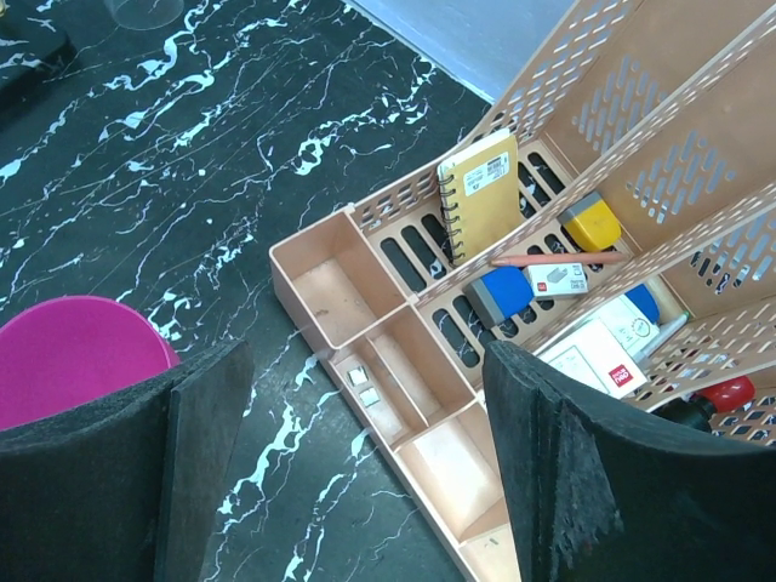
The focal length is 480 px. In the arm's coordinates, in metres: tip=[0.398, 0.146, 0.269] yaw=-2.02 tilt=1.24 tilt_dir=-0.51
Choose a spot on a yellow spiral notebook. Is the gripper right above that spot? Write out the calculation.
Yellow spiral notebook: pixel (478, 176)
Going straight down, the gripper lands at: (323, 423)
Offset right in the picture ≈ 0.115 m
Offset up in the picture ≈ 0.188 m
Picture right, in the arm's axes = (cos(yaw), sin(yaw)) = (cos(-2.02), sin(-2.02)) = (-0.434, -0.901)
Picture up, in the arm's axes = (-sin(yaw), cos(yaw)) = (0.901, -0.434)
Move = offset right * picture right + offset up * picture up = 0.115 * (-0.434, -0.901) + 0.188 * (0.901, -0.434) = (0.119, -0.185) m
New position = tip + move = (0.398, 0.146) + (0.119, -0.185) = (0.517, -0.039) m
Length of the move = sqrt(0.119^2 + (-0.185)^2) = 0.220 m
Lined up (within 0.02 m)? 0.220 >= 0.02, so no
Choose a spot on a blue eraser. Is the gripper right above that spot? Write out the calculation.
Blue eraser: pixel (502, 291)
Going straight down, the gripper lands at: (323, 423)
Offset right in the picture ≈ 0.149 m
Offset up in the picture ≈ 0.110 m
Picture right, in the arm's axes = (cos(yaw), sin(yaw)) = (cos(-2.02), sin(-2.02)) = (-0.434, -0.901)
Picture up, in the arm's axes = (-sin(yaw), cos(yaw)) = (0.901, -0.434)
Move = offset right * picture right + offset up * picture up = 0.149 * (-0.434, -0.901) + 0.110 * (0.901, -0.434) = (0.034, -0.182) m
New position = tip + move = (0.398, 0.146) + (0.034, -0.182) = (0.432, -0.036) m
Length of the move = sqrt(0.034^2 + (-0.182)^2) = 0.185 m
Lined up (within 0.02 m)? 0.185 >= 0.02, so no
